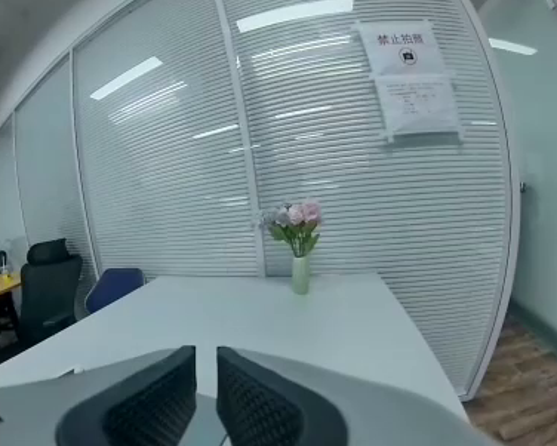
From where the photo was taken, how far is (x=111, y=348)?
15.98 inches

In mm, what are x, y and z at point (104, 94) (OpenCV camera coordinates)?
(-940, -792, 942)

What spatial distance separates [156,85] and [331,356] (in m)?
1.279

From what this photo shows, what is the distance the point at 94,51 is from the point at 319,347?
189.2 cm

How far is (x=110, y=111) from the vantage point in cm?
95.4

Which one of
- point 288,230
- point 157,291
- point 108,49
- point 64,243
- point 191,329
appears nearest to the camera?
point 191,329

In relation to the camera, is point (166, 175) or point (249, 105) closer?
point (249, 105)

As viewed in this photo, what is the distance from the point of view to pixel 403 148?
82.8 cm

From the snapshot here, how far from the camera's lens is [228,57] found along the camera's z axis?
85.4 centimetres

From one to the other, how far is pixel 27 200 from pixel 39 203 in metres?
0.259

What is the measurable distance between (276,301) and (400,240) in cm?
53.2

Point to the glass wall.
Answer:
[350, 147]

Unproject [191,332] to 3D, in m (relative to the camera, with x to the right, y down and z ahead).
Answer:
(-0.216, 0.293, 0.517)

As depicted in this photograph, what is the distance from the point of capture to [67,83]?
95.9cm

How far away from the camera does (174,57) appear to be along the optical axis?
0.881 meters

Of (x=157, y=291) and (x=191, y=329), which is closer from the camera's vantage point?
(x=191, y=329)

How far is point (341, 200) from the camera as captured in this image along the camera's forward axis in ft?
2.904

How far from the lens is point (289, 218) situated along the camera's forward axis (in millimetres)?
690
